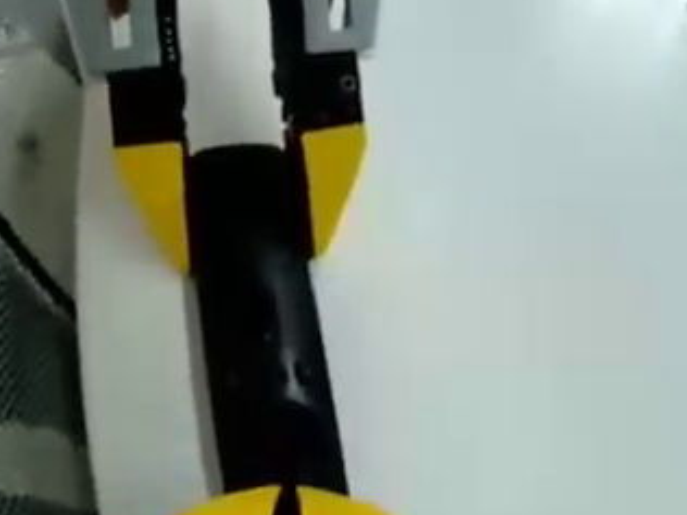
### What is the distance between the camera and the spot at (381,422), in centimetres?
14.7 cm.

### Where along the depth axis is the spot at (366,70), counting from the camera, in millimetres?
205 mm.

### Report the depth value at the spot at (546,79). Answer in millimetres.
236 mm.

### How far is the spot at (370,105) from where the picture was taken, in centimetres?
19.7 cm.

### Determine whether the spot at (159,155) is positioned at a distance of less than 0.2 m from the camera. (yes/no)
Yes.

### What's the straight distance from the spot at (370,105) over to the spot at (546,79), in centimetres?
12.0 cm.

